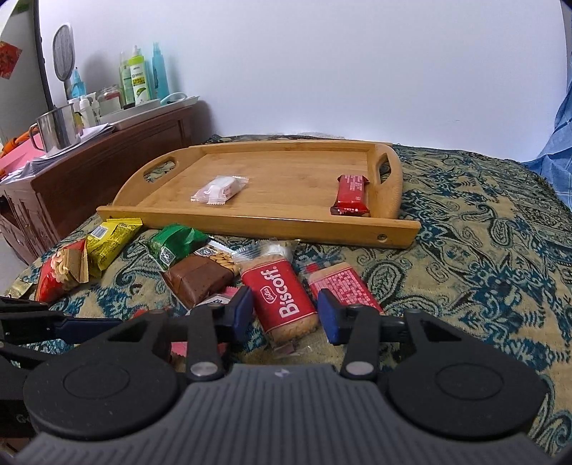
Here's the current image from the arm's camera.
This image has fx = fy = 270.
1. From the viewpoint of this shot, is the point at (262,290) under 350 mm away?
yes
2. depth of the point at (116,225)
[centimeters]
Depth: 27.7 cm.
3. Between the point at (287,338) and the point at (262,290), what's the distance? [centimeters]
Approximately 3.0 cm.
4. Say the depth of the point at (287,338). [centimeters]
13.4 cm or so.
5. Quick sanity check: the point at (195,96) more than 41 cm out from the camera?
yes
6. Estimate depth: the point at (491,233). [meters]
Depth: 0.217 m.
